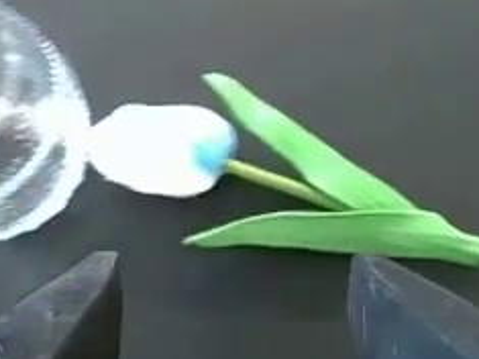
Give an estimate of the overall length of the white-bud flower.
a. 0.051 m b. 0.109 m
a
Tell me if the white-bud flower is wider than 0.019 m.
a. Yes b. No
a
What's the distance from my viewpoint to the white-bud flower?
a. 0.122 m b. 0.428 m c. 0.229 m
c
